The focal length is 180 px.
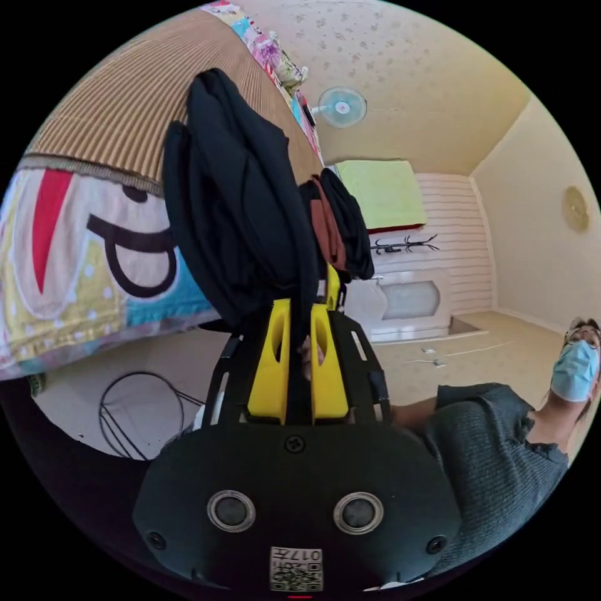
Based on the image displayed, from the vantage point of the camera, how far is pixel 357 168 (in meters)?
1.943

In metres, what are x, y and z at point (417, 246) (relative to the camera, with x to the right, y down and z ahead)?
(1.741, -0.937, 2.274)

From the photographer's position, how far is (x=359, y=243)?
0.696m

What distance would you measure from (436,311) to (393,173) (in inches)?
87.58

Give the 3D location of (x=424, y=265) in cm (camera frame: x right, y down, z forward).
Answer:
(186.0, -65.9, 231.6)

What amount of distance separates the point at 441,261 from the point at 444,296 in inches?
21.76

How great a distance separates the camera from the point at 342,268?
28.26 inches

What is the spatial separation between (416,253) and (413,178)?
3.799ft

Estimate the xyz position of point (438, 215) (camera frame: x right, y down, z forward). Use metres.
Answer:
(2.133, -1.468, 2.077)

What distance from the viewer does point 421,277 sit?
7.777 feet

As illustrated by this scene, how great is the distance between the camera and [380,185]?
1.968 meters

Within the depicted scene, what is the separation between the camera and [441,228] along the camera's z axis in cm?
210.5

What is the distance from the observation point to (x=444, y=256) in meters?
2.182

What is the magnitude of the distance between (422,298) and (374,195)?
1736 millimetres

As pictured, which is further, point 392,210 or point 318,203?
point 392,210

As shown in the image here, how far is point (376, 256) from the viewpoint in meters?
2.464

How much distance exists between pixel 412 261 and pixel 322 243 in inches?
93.14

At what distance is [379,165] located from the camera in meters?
1.898

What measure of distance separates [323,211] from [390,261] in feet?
7.194

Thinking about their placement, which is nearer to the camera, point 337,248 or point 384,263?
point 337,248
